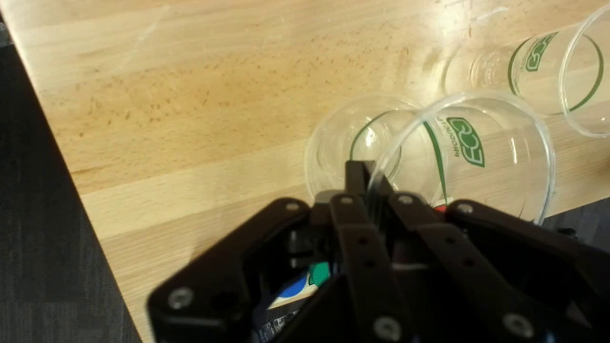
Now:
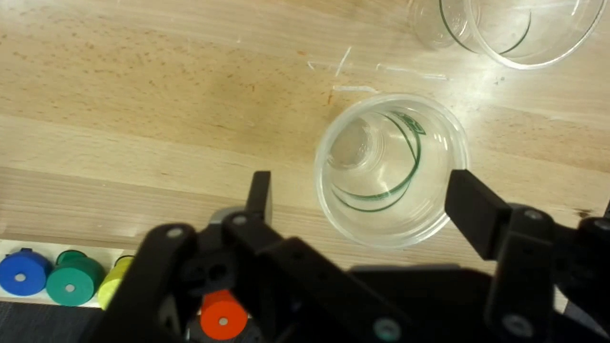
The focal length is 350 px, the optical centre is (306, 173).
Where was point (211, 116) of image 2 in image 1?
[381, 89]
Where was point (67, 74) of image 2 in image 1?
[261, 103]
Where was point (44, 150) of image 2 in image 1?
[262, 175]
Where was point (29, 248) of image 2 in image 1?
hidden
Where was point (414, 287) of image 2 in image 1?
on the gripper
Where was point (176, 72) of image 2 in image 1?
[344, 64]
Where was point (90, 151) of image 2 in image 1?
[296, 160]
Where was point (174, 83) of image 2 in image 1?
[345, 74]
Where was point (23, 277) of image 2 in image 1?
hidden
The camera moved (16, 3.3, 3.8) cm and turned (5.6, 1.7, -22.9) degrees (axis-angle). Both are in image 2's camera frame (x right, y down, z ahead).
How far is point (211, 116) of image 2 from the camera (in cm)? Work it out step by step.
Same point in image 1: (381, 89)
Lens distortion: small
Corrected for the turn = (381, 89) rotated by (-5.6, -1.7, 22.9) degrees = (389, 157)
Disparity in x = 389 - 211 = 178 px
Pixels from centre = 389 - 306 = 83 px
Depth = (focal length × move right - pixels from centre × move ahead) / disparity = (350 × 16 - 83 × 3.8) / 178 = (5600 - 315.4) / 178 = 5284.6 / 178 = 29.7 cm
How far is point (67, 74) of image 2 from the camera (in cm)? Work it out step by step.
Same point in image 1: (261, 103)
Lens distortion: small
Corrected for the turn = (261, 103) rotated by (-5.6, -1.7, 22.9) degrees = (275, 123)
Disparity in x = 275 - 67 = 208 px
Pixels from centre = 275 - 306 = -31 px
Depth = (focal length × move right - pixels from centre × move ahead) / disparity = (350 × 16 - (-31) × 3.8) / 208 = (5600 - (-117.8)) / 208 = 5717.8 / 208 = 27.5 cm
